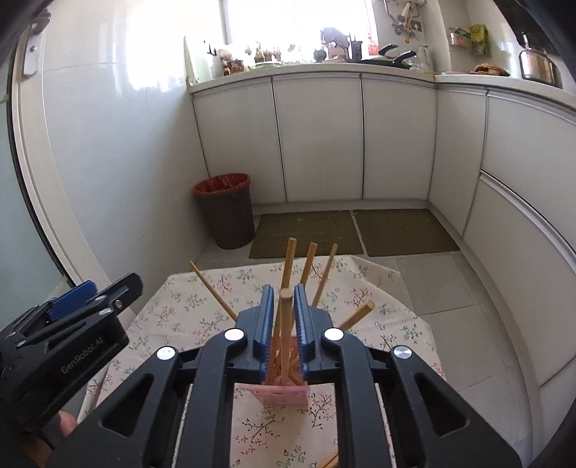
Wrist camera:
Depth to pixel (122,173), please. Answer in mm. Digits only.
519
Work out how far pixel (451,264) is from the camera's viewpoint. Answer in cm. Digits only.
75.5
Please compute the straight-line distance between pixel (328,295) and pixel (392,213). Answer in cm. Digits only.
92.2
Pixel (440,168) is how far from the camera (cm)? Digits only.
87.5
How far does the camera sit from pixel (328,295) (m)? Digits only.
0.413
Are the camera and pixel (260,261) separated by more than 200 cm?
No.
